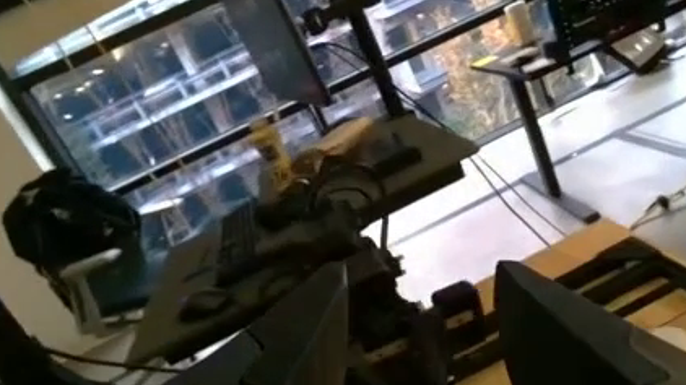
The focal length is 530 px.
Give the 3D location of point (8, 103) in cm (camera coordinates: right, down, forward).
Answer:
(-198.6, -53.4, 326.4)

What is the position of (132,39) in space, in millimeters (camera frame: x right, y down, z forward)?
(-1311, -958, 3383)

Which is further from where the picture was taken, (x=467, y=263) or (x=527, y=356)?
(x=467, y=263)

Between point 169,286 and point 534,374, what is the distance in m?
1.256

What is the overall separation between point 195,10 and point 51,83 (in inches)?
39.72

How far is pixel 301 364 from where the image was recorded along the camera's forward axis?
0.065m

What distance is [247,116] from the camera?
11.744ft

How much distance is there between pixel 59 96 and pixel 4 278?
1149 millimetres

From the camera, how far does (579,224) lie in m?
2.426

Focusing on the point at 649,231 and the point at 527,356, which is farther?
the point at 649,231

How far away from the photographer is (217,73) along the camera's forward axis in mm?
3494

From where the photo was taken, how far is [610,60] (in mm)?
3647

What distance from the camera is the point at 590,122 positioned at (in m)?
3.376

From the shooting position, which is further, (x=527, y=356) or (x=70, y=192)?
(x=70, y=192)

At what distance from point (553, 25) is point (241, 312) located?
1.788 meters

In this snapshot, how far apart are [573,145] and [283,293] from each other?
2.712 meters

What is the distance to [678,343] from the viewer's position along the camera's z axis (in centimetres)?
30.9

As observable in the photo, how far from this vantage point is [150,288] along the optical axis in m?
2.608

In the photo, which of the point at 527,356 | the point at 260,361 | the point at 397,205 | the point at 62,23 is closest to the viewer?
the point at 260,361

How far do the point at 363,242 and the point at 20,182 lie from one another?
3.272 m

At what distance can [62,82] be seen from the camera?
3.405 meters

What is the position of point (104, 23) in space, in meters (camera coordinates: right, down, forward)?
(-1.458, -1.041, 3.330)

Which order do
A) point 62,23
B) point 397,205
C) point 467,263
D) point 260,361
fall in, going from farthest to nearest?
point 62,23
point 467,263
point 397,205
point 260,361
